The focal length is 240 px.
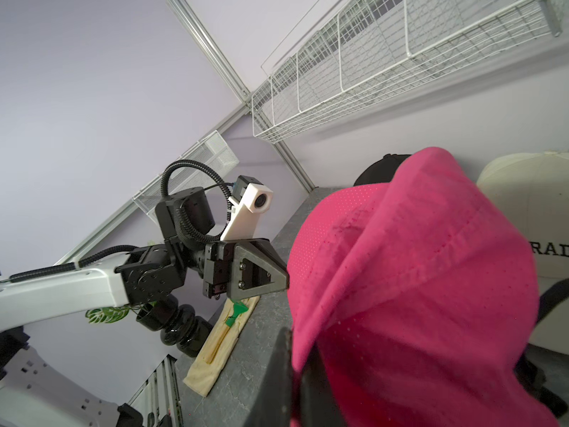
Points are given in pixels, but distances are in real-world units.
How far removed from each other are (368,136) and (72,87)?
0.767 metres

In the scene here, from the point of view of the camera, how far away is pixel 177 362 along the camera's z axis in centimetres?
71.9

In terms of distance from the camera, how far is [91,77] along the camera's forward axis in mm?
634

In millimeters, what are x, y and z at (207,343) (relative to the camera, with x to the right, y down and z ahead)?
(-207, 329, 665)

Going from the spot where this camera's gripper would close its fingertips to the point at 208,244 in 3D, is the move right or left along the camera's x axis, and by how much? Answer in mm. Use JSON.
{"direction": "left", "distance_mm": 92}

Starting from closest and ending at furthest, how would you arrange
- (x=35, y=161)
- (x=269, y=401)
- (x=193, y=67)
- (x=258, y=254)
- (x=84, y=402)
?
(x=269, y=401) → (x=258, y=254) → (x=84, y=402) → (x=35, y=161) → (x=193, y=67)

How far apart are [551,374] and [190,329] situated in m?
0.701

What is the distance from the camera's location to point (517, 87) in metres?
0.348

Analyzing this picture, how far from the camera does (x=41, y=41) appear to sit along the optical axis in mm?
588

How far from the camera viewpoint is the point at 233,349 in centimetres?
59.5

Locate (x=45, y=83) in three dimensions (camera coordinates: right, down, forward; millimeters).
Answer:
(-582, -296, 594)

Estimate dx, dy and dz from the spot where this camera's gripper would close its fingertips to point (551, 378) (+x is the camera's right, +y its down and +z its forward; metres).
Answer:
(0.275, 0.113, 0.148)

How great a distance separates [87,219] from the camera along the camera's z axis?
25.41 inches

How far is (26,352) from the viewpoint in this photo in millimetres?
364

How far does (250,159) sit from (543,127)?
724mm

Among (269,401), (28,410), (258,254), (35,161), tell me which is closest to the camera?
(269,401)

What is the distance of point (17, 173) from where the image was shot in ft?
1.901

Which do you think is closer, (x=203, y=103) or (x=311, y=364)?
(x=311, y=364)

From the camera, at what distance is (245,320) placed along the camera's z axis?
63.3 centimetres

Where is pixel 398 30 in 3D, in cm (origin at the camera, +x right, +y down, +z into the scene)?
(19.2, -28.6, 38.9)

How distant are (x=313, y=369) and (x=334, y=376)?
1.04 inches

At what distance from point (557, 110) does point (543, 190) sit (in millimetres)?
180

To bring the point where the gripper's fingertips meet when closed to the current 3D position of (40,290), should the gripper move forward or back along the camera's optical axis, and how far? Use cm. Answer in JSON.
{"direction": "forward", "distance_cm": 20.5}

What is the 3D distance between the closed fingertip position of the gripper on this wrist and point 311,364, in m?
0.024

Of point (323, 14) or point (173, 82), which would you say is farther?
point (173, 82)

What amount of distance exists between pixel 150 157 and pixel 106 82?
0.205 metres

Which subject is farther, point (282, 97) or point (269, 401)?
point (282, 97)
